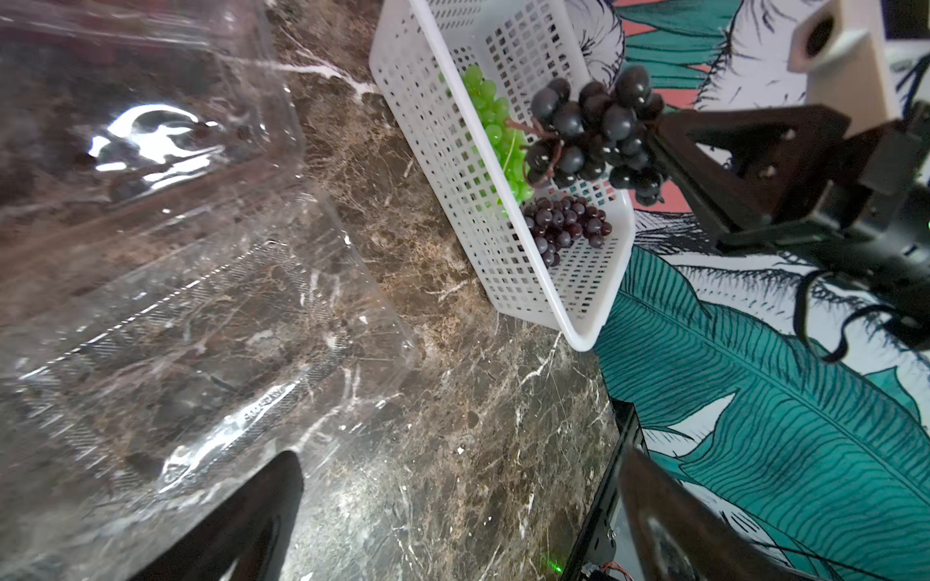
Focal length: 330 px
[request] Give the straight-line distance between the white basket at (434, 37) and the tool tip.
Options: 234 mm | 139 mm
[reply] 234 mm
